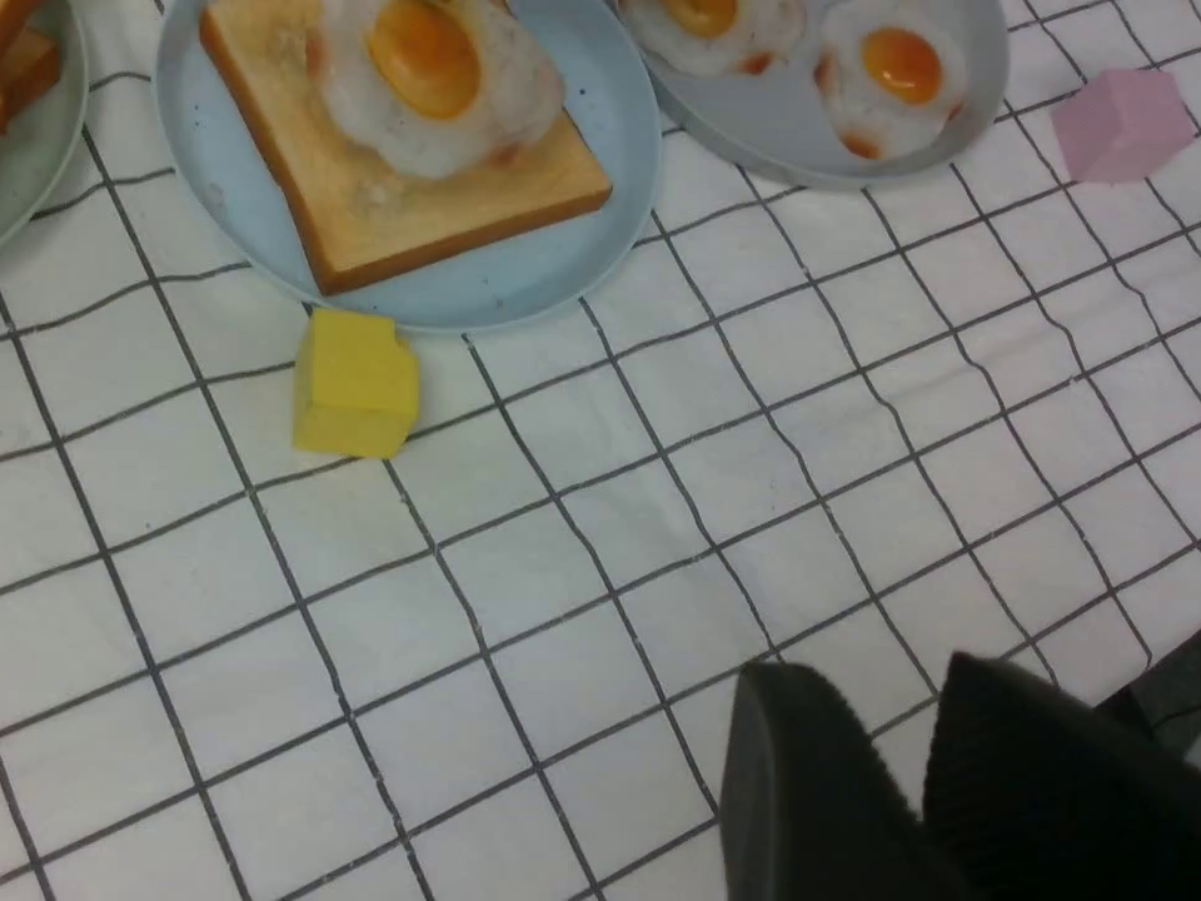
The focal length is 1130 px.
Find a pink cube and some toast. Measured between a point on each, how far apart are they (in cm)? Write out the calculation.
Pink cube: pixel (1124, 127), depth ~ 48.9 cm
Toast: pixel (384, 223), depth ~ 39.0 cm
Offset in the image plane ~ 32.0 cm
Depth offset = 48.9 - 39.0 = 9.9 cm
Total distance = sqrt(offset in the image plane**2 + depth offset**2) = sqrt(32.0**2 + 9.9**2) = 33.5 cm
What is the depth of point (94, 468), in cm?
36.4
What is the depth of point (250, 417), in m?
0.38
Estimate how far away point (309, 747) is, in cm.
35.0
